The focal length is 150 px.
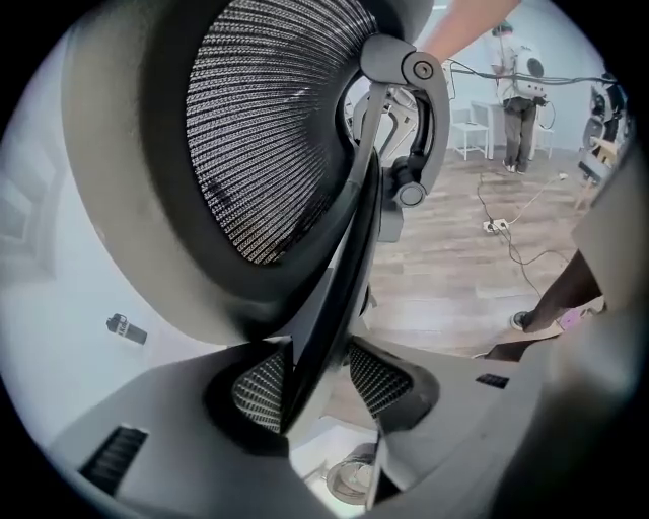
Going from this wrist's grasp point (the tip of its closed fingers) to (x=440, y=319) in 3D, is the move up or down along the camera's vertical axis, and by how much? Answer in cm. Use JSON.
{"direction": "down", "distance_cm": 31.9}

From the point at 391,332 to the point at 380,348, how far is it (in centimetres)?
98.5

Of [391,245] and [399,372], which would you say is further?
[391,245]

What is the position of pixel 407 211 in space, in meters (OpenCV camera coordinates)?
(0.810, -0.476, 1.368)

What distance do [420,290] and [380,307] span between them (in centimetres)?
29.8

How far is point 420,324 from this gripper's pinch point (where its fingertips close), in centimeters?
98.9

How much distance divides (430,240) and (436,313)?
58.1 cm

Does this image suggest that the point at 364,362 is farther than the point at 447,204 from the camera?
No

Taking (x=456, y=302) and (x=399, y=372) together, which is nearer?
(x=399, y=372)

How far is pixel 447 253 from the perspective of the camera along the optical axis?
95.4 centimetres

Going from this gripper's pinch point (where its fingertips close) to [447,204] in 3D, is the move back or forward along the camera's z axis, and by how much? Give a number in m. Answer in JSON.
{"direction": "forward", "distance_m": 1.068}

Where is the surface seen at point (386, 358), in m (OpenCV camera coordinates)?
(0.033, 0.053, 0.070)

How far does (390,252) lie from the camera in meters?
1.20

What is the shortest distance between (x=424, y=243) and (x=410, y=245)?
0.12 meters

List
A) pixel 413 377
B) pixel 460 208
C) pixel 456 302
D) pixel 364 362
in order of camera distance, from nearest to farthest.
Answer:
pixel 413 377 < pixel 364 362 < pixel 456 302 < pixel 460 208

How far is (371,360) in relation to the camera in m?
0.08

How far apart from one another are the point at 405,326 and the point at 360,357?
98.3 centimetres

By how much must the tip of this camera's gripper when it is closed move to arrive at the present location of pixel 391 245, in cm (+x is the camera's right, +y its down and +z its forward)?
(56.1, -17.0, 112.6)

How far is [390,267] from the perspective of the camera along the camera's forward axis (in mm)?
1133

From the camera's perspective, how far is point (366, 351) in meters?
0.09

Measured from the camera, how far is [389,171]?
0.28 m

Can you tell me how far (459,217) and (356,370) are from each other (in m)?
1.55

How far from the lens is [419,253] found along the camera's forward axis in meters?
1.07

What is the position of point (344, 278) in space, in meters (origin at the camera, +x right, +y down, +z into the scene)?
(0.013, 0.013, 0.105)

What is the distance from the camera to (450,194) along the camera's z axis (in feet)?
4.01

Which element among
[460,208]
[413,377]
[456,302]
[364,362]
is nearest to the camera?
[413,377]

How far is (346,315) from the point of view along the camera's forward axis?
0.319 feet
